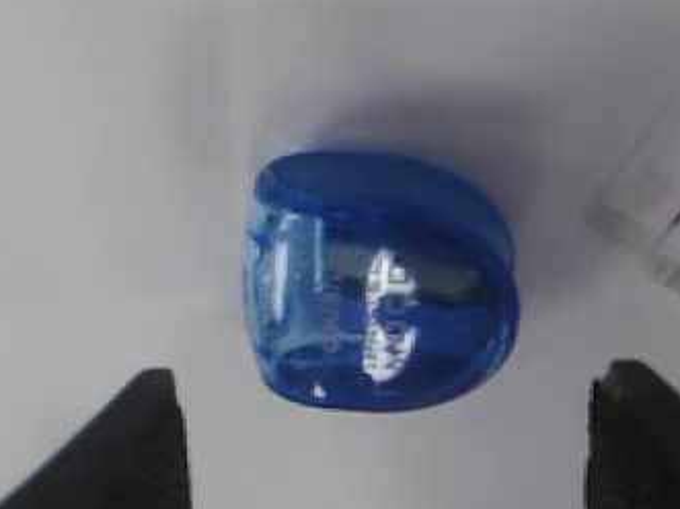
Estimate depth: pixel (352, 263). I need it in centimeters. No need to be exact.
14 cm

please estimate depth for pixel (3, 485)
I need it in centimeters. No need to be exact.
19 cm

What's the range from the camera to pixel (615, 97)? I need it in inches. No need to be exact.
6 in

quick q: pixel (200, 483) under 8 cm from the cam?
no

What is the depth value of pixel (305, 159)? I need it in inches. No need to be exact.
6 in

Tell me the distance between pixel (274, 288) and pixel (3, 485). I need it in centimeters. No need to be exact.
8 cm

